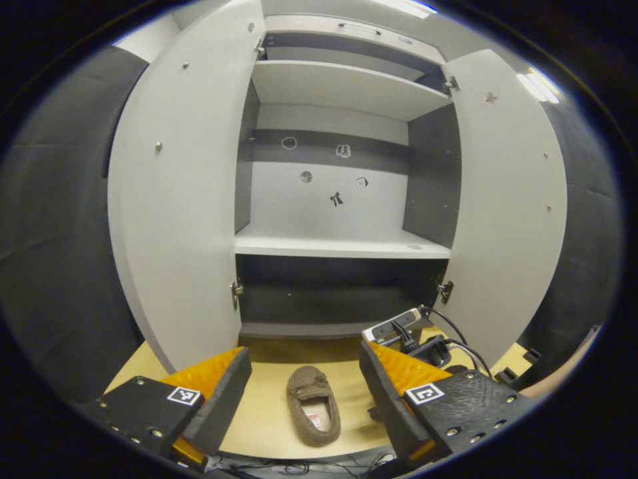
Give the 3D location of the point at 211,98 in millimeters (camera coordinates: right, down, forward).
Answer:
(-113, -179, 161)

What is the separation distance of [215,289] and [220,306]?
36 mm

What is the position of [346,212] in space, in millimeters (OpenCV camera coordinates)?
(81, -89, 611)

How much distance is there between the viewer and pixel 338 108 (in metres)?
0.539

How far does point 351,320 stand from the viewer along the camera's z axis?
1.355 ft

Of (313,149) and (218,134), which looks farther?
(313,149)

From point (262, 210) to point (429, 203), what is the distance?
464 mm

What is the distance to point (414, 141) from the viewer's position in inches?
21.71

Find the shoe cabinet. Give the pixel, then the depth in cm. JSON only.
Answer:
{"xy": [339, 246], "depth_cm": 39.1}

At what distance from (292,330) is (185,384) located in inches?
12.56

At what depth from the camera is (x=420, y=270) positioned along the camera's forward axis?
526 millimetres

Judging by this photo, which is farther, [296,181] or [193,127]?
[296,181]

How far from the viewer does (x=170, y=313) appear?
0.454 ft

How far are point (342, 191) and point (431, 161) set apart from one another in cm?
27.9

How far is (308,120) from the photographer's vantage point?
538 mm

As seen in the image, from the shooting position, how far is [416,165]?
0.557 m

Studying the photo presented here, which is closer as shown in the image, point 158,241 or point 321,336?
point 158,241

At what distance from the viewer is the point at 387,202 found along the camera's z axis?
2.018 feet
